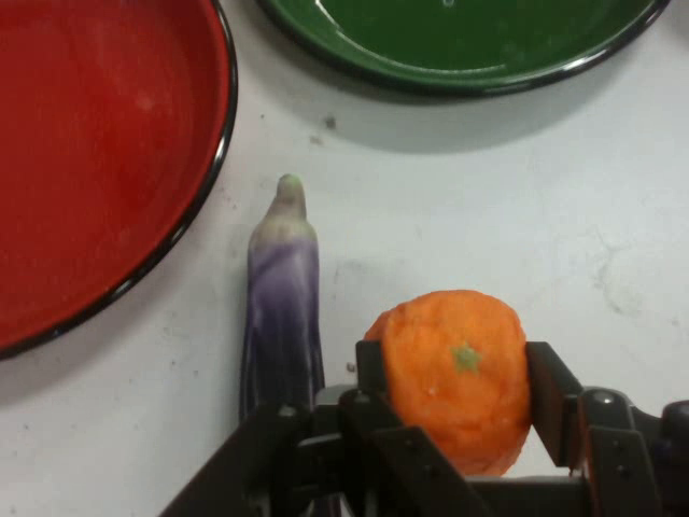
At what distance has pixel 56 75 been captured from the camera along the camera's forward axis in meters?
0.318

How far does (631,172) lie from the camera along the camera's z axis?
0.965ft

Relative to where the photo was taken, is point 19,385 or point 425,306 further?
point 19,385

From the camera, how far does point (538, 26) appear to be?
31.9 centimetres

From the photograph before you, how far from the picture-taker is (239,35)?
0.327 meters

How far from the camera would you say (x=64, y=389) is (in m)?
0.272

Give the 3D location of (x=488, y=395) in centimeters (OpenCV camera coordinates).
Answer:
(3.5, 3.4, 16.2)

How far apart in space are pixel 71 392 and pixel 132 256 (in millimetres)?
66

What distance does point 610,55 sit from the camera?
0.962 ft

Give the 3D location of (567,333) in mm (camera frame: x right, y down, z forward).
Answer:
(92, 31, 271)

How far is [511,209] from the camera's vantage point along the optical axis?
29.0cm

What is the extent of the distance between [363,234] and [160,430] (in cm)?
11.8

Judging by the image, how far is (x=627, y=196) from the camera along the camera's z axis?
290 millimetres

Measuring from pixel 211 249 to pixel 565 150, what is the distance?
166mm

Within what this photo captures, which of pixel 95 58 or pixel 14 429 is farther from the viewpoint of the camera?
pixel 95 58

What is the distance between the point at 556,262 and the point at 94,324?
200 mm

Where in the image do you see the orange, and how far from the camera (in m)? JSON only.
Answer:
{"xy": [462, 377], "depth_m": 0.164}

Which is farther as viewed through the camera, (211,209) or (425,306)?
(211,209)
